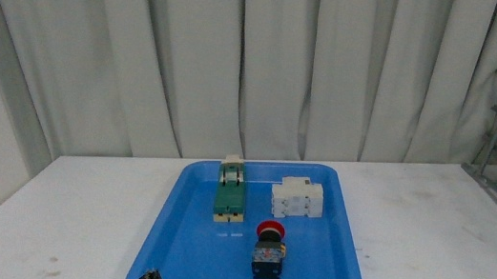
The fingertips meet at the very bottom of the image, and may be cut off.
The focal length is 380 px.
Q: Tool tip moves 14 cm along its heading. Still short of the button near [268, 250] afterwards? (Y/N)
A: Y
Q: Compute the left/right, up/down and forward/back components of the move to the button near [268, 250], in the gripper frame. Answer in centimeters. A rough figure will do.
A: Left 2 cm, down 23 cm, forward 30 cm
